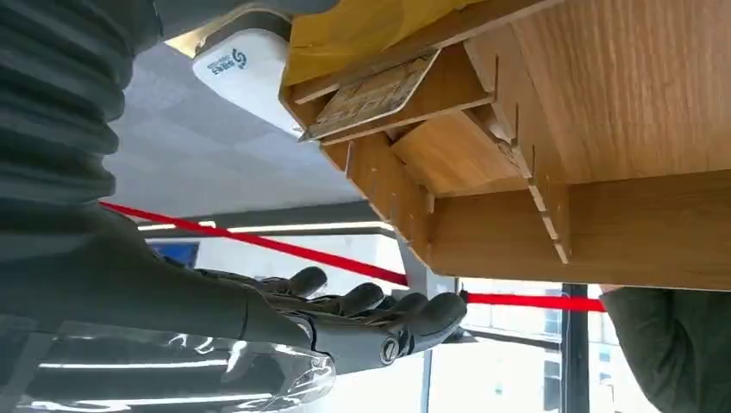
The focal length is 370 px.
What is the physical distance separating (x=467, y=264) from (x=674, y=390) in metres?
0.675

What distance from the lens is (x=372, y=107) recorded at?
0.455 ft

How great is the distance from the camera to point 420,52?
14.4cm

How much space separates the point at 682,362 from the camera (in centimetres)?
66.2

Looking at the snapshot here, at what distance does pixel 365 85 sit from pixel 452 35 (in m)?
0.043

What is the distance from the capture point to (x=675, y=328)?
2.265 ft

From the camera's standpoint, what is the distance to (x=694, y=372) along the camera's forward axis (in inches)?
25.71

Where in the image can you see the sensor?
(250, 74)

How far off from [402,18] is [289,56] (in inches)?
2.80

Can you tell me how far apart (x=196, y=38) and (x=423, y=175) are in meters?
0.189

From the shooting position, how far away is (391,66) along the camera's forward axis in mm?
156

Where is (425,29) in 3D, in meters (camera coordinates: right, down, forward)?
(0.023, -0.071, 0.146)

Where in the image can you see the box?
(604, 171)

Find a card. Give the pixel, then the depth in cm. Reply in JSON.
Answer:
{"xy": [372, 93], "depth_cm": 15.1}

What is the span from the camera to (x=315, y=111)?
8.10 inches

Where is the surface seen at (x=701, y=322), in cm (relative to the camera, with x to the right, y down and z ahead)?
(60.4, 20.5, 66.6)

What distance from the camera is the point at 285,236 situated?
3682 millimetres
